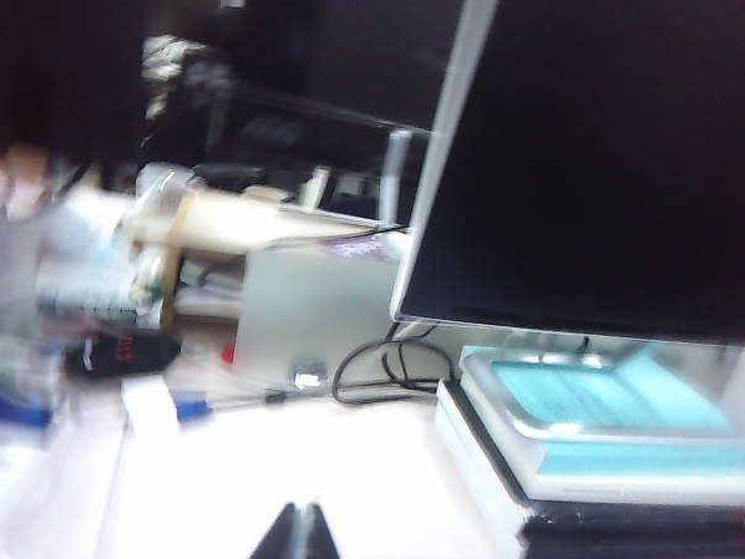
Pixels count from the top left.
The along-axis distance from the fingertips to the black monitor near column 582, row 171 works out to 360 millimetres.
The left/right displacement of the black monitor near column 582, row 171 relative to the tool tip is 177 millimetres right.
